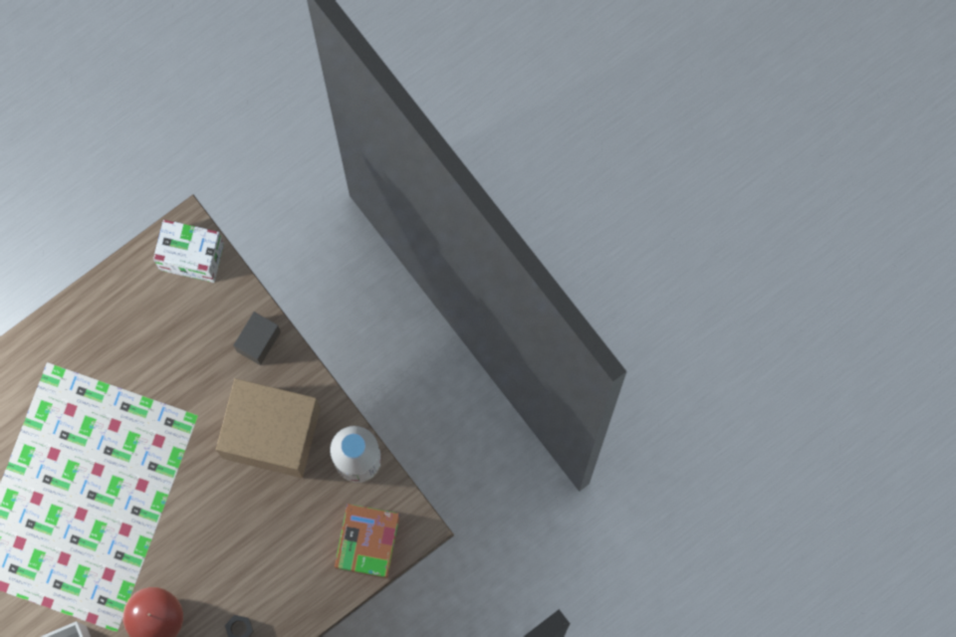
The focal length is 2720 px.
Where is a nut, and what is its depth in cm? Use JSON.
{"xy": [235, 620], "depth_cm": 347.2}
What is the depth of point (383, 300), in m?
4.231
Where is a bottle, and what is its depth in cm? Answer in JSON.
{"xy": [356, 454], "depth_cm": 338.8}
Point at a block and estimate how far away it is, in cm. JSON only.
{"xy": [257, 338], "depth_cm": 350.0}
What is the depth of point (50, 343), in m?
3.553
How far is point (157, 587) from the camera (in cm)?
345.5
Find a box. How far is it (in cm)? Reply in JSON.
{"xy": [366, 540], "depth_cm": 347.7}
